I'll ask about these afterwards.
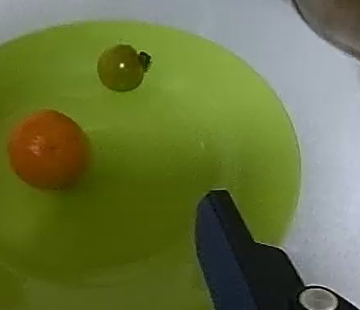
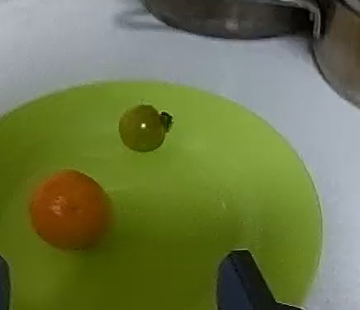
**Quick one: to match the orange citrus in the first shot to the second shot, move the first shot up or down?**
Down

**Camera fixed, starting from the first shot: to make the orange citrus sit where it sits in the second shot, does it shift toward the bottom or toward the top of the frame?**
Toward the bottom

